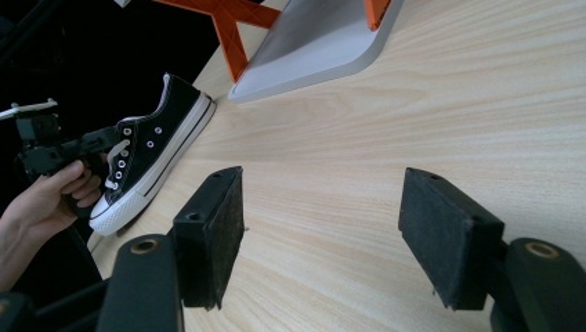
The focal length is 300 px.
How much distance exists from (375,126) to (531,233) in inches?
4.25

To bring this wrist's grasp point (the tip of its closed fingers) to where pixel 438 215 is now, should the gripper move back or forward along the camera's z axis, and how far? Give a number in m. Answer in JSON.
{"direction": "back", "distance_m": 0.033}

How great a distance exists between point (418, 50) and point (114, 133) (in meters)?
0.37

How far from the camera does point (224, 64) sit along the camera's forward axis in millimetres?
571

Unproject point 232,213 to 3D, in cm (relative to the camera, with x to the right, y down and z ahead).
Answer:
(-1.8, 1.4, 9.0)

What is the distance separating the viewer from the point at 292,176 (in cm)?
23.3

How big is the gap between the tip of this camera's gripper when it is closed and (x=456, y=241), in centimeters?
5.3

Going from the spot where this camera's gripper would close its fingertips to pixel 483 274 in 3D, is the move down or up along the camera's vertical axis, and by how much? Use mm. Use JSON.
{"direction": "down", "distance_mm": 19}

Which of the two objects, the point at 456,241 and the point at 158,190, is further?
the point at 158,190

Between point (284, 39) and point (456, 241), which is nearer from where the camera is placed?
point (456, 241)

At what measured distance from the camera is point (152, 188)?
42.8cm

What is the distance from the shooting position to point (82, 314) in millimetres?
61

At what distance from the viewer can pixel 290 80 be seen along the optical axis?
306 mm

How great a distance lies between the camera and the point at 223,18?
0.40 metres

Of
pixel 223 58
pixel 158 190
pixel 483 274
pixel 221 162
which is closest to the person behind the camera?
pixel 483 274

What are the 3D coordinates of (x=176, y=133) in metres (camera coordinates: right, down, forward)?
(-0.164, -0.046, 0.423)

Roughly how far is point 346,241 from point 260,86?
0.793ft

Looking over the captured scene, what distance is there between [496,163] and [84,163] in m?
0.47

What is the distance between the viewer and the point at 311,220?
19.2 centimetres

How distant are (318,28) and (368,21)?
10.1cm

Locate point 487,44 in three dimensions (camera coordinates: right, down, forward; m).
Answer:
(0.112, -0.070, 0.172)

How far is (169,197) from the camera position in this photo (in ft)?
1.28

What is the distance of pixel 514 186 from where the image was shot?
4.81 inches

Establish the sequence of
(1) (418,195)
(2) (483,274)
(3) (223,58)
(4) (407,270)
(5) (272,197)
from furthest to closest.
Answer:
(3) (223,58) > (5) (272,197) > (4) (407,270) > (1) (418,195) > (2) (483,274)

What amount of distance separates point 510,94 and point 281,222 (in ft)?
0.50

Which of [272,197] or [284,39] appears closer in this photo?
[272,197]

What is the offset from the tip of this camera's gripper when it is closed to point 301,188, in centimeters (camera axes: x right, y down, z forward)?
(-0.2, 1.0, 10.4)
